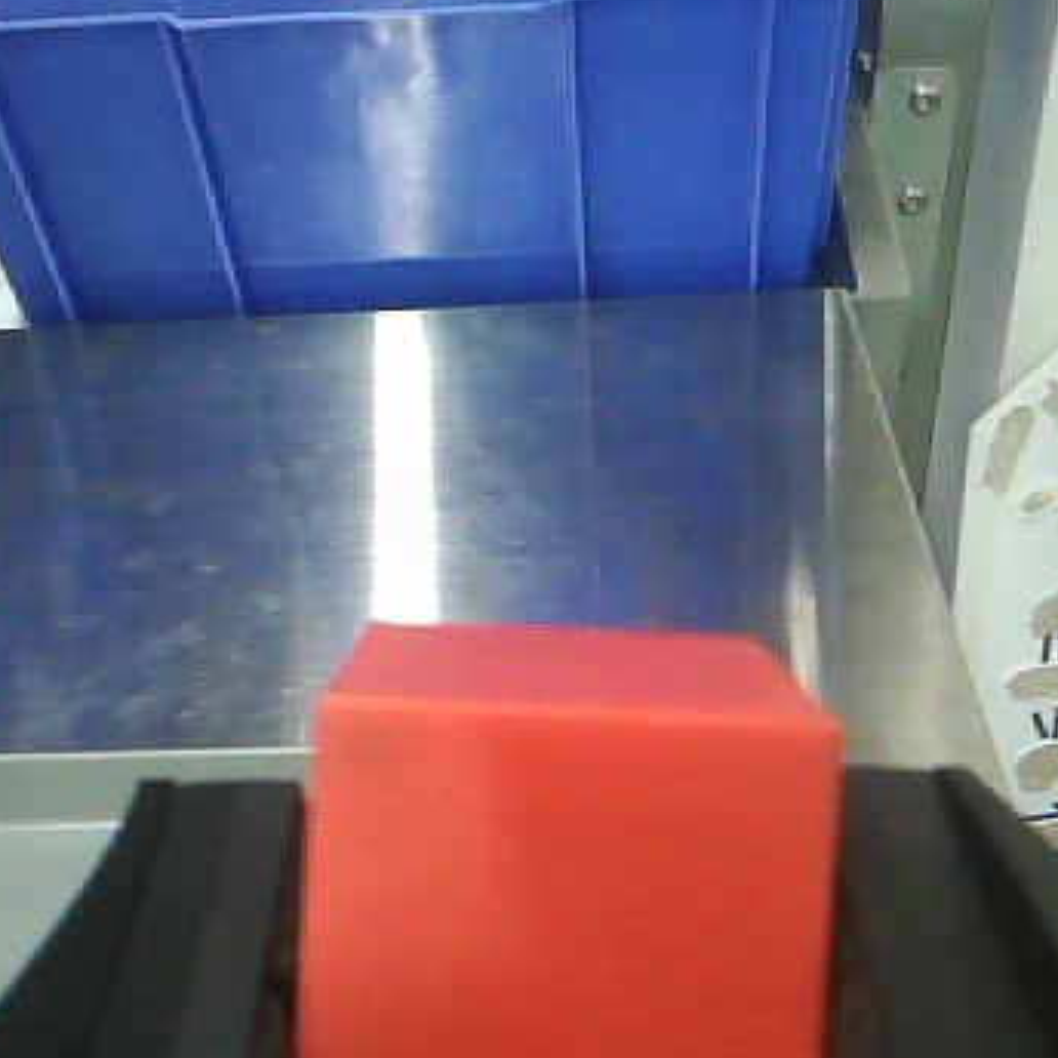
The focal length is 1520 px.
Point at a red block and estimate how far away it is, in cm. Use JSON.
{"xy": [573, 825], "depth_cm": 9.2}
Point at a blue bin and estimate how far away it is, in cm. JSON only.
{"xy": [521, 47], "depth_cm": 52.0}
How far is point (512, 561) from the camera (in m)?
0.472
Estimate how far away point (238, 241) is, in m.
0.582
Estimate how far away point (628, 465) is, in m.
0.508
